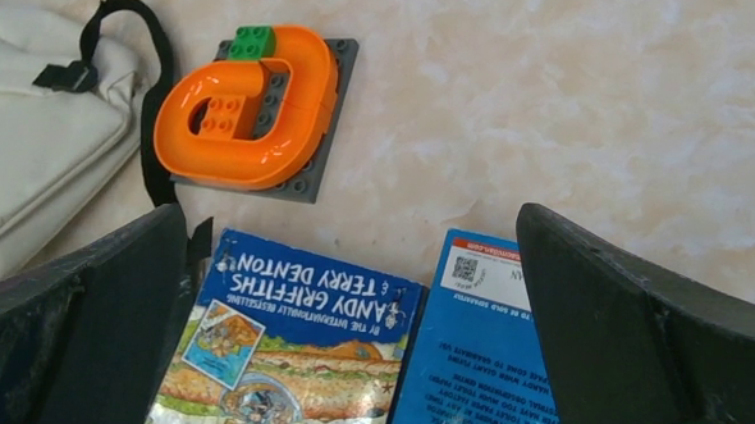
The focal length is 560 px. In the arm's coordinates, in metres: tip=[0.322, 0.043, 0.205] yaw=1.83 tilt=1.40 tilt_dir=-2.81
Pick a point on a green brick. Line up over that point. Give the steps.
Green brick: pixel (255, 39)
Spot straight below the gripper: (482, 327)
Gap right in the picture: about -0.149 m
Gap up in the picture: about 0.222 m
Picture right, in the arm's axes = (cos(yaw), sin(yaw)) = (cos(1.83), sin(1.83)) = (-0.256, 0.967)
Picture up, in the arm's axes = (-sin(yaw), cos(yaw)) = (-0.967, -0.256)
Move = gap right * picture right + gap up * picture up = -0.149 * (-0.256, 0.967) + 0.222 * (-0.967, -0.256) = (-0.177, -0.201) m
New position = tip + move = (0.322, 0.043) + (-0.177, -0.201) = (0.145, -0.158) m
Distance to move = sqrt((-0.177)^2 + (-0.201)^2) = 0.268 m
Lined up before the move (within 0.02 m)? 0.268 >= 0.02, so no
